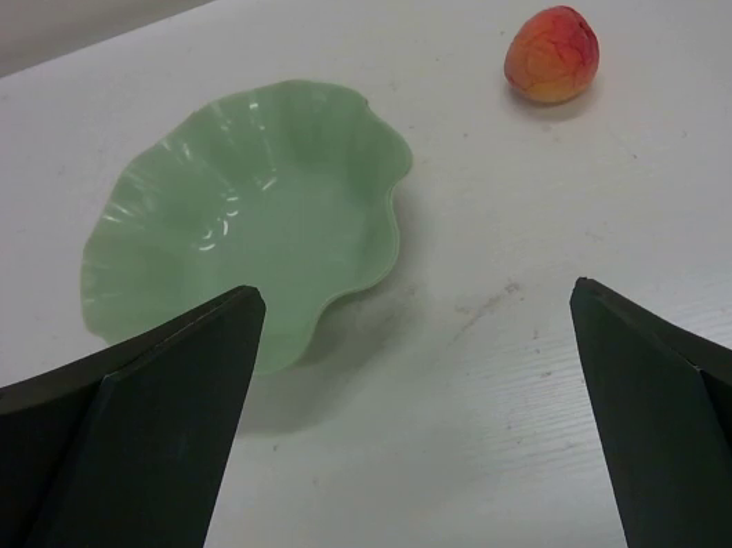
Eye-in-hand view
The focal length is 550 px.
Query: Going by the picture, should the round red-orange peach @ (551, 61) be shifted left or right to make it less off-centre?
Result: left
Query: A vertical line starts at the photo's centre and slides sideways. To cross the round red-orange peach @ (551, 61) before reaching a side edge, which way should it slide, left or right?
Result: right
